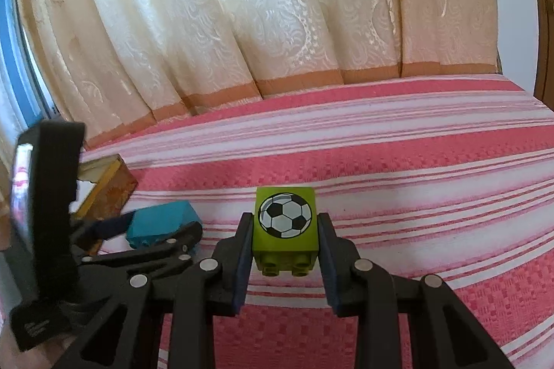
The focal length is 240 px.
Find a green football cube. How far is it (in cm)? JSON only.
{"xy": [286, 242], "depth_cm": 10.5}
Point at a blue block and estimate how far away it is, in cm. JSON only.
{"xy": [151, 224], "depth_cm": 18.0}
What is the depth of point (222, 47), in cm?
36.0
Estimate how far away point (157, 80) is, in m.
0.400
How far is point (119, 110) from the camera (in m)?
0.453
